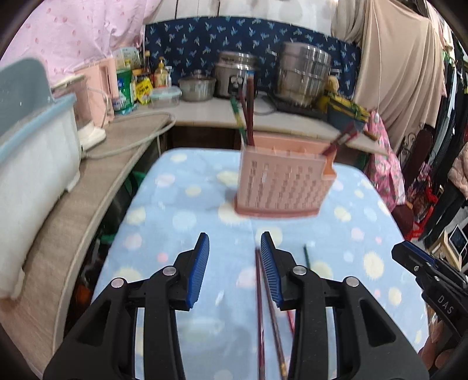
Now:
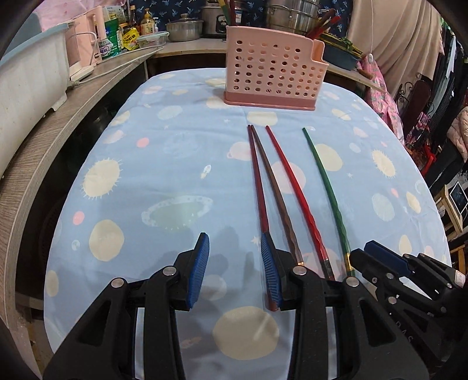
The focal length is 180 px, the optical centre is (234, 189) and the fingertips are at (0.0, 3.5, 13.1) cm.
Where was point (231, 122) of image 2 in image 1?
[240, 242]
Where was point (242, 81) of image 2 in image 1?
[253, 198]
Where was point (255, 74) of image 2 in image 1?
[266, 192]
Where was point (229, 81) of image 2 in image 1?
[241, 196]
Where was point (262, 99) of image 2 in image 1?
[270, 213]
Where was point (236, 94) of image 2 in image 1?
[246, 209]
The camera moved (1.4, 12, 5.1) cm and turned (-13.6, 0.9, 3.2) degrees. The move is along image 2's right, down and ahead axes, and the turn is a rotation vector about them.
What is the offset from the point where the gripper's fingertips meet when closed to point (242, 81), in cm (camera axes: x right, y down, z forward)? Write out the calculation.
Same point in image 1: (253, 198)
Lens distortion: too large to triangulate
Depth ≈ 26.5 cm
Right of the camera ≈ 1.2 cm
Down from the camera ≈ -18.4 cm
Offset = (right, down, depth) - fingertips = (1.2, -18.4, 26.5) - (0.0, 3.5, 13.1) = (1.2, -21.9, 13.4) cm
Between the fingers? no
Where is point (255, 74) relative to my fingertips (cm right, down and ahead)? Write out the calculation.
Same point in image 1: (266, 192)
Lens distortion: too large to triangulate
Depth ≈ 25.3 cm
Right of the camera ≈ 3.4 cm
Down from the camera ≈ -19.2 cm
Offset = (right, down, depth) - fingertips = (3.4, -19.2, 25.3) - (0.0, 3.5, 13.1) = (3.4, -22.7, 12.2) cm
Between the fingers? no
